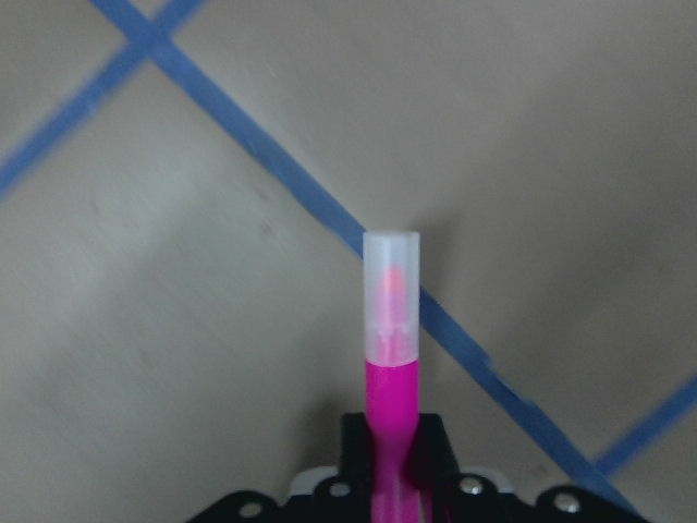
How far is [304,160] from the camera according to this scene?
0.596 feet

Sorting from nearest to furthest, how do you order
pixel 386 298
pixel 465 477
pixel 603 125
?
pixel 465 477, pixel 386 298, pixel 603 125

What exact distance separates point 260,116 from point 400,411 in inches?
4.40

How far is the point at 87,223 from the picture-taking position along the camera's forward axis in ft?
0.609

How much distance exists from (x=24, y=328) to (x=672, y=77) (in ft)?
0.826

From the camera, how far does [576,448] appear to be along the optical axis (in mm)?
188

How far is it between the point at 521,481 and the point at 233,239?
0.140m

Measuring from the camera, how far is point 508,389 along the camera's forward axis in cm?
18.7

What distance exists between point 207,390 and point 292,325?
0.041 m

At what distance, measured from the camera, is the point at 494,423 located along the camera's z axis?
18.8 centimetres

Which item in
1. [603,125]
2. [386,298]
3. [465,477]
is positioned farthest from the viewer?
[603,125]

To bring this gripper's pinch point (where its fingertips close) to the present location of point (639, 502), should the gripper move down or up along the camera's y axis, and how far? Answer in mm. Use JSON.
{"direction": "down", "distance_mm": 33}

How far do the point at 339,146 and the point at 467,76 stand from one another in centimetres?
5.1

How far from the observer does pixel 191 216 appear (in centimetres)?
18.4

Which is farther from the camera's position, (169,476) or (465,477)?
(169,476)

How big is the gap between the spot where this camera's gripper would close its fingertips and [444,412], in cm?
3.6

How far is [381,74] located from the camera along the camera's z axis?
0.178 meters

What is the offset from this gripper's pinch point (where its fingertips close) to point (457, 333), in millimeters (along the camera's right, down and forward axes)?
(27, -32, 25)

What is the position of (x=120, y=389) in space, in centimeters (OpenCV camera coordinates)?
(-8.7, 4.8, 19.1)

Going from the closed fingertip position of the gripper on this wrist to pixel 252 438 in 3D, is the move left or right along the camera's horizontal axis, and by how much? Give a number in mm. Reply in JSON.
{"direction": "left", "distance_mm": 50}

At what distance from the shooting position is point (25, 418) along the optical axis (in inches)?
7.58

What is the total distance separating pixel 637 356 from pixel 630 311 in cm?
1.7

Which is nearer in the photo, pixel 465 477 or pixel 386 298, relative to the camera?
pixel 465 477

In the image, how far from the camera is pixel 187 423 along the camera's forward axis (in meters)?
0.191

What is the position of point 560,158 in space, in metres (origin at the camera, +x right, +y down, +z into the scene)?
(0.074, -0.037, 0.179)

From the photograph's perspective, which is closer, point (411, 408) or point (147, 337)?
point (411, 408)

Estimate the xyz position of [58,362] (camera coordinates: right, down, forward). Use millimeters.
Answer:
(-111, 37, 190)
